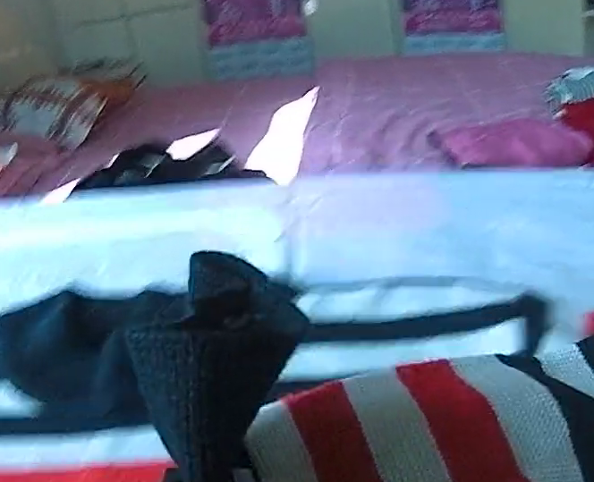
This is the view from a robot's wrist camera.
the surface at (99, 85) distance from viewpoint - 6.1 feet
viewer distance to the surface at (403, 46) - 8.1 feet
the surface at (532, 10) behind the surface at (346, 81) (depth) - 2.0 feet
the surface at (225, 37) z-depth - 8.2 feet
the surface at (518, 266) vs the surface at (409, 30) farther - The surface at (409, 30)
